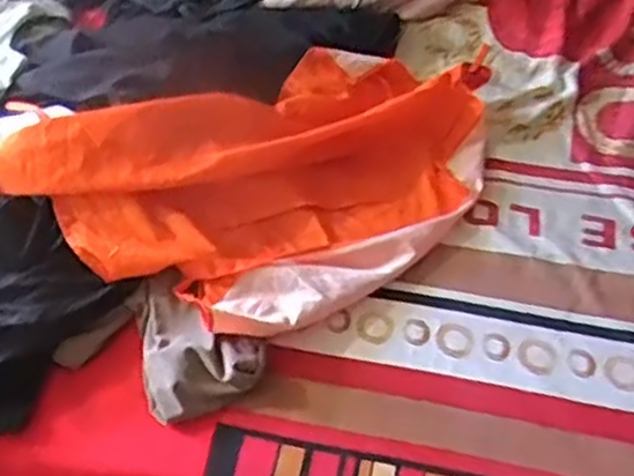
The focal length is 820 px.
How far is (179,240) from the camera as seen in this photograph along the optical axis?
1.11 meters

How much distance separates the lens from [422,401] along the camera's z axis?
100.5 centimetres

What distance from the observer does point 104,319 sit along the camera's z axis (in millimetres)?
1102

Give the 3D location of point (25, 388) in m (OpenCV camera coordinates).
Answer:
(-0.374, 0.193, 1.061)

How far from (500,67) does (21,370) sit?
90.3cm

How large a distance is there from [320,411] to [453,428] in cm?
16.1

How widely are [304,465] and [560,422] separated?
0.31m

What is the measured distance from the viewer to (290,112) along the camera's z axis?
4.231 feet

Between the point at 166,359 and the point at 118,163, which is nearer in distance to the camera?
the point at 166,359

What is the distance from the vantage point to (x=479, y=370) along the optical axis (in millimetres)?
1037

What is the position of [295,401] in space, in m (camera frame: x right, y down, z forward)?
(-0.027, 0.201, 1.015)

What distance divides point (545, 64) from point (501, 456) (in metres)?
0.69

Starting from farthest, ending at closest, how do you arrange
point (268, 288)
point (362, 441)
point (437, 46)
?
point (437, 46)
point (268, 288)
point (362, 441)

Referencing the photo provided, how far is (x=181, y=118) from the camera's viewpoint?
1208 mm

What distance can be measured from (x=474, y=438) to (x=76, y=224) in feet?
1.94

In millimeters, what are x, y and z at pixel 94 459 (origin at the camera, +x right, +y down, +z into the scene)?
(-273, 271, 1012)

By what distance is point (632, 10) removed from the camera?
4.420 ft

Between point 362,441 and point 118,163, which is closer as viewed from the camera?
point 362,441

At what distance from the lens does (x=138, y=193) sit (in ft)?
3.79

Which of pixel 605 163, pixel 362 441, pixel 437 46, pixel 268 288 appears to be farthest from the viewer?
pixel 437 46

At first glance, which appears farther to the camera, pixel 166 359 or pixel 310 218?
pixel 310 218

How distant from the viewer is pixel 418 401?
3.296 feet

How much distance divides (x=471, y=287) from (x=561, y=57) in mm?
490
